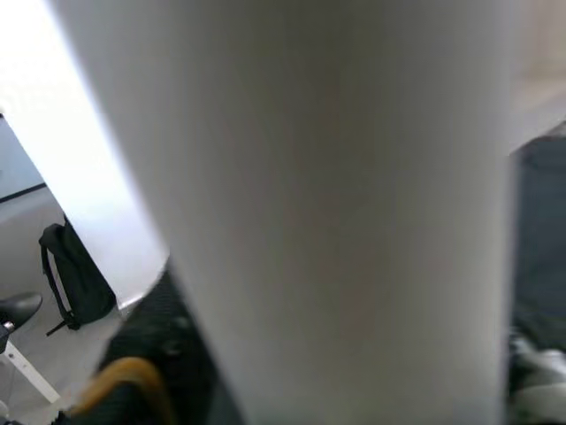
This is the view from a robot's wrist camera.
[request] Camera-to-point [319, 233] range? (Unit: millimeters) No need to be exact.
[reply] I'd estimate 51 millimeters.
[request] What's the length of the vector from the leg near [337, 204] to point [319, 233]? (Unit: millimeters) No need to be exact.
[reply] It's about 5 millimeters.
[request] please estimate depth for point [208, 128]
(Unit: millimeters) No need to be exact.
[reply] Point [208, 128] sits about 47 millimeters away.
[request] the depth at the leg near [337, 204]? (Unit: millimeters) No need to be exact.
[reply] Maybe 49 millimeters.
